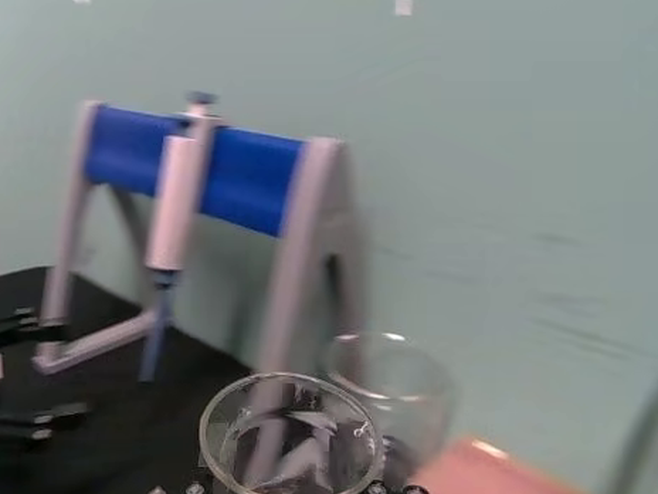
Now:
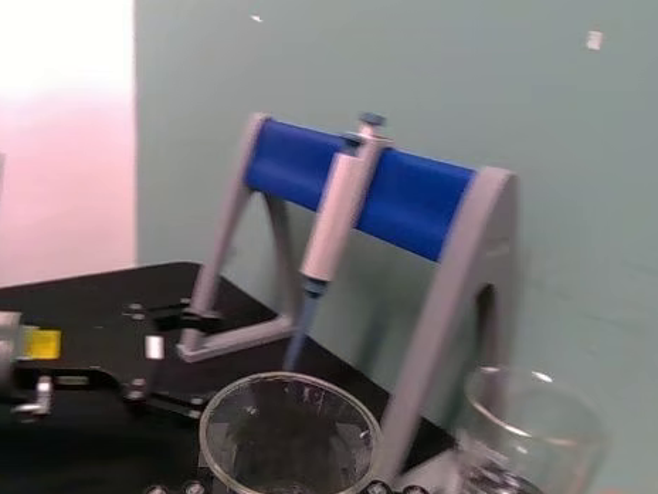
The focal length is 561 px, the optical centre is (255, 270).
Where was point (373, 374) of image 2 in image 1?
[243, 357]
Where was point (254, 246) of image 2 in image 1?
[111, 242]
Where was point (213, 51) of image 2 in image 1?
[40, 38]
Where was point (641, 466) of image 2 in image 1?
[488, 406]
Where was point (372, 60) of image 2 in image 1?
[202, 38]
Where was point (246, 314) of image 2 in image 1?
[109, 314]
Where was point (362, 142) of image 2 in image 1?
[192, 122]
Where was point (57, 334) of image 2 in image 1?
out of view
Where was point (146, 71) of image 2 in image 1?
out of view
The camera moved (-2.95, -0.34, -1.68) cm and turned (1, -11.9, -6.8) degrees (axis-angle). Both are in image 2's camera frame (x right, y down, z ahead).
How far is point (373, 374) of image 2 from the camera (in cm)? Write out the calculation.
In image 1: (243, 357)
Lens distortion: small
Corrected for the turn = (243, 357) rotated by (-1, 11.9, 6.8) degrees = (349, 373)
Shift in x = 349 - 373 = -24 px
Pixels from centre = 349 - 255 = 94 px
Depth = (focal length * move right - pixels from centre * move ahead) / shift = (561 * (-2.95) - 94 * (-1.68)) / (-24) = (-1654.95 - (-157.92)) / (-24) = -1497.03 / (-24) = 62.4 cm
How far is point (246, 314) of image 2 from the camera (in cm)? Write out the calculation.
In image 1: (109, 314)
Lens distortion: small
Corrected for the turn = (109, 314) rotated by (-1, 11.9, 6.8) degrees = (224, 312)
Shift in x = 224 - 246 = -22 px
Pixels from centre = 224 - 255 = -31 px
Depth = (focal length * move right - pixels from centre * move ahead) / shift = (561 * (-2.95) - (-31) * (-1.68)) / (-22) = (-1654.95 - 52.08) / (-22) = -1707.03 / (-22) = 77.6 cm
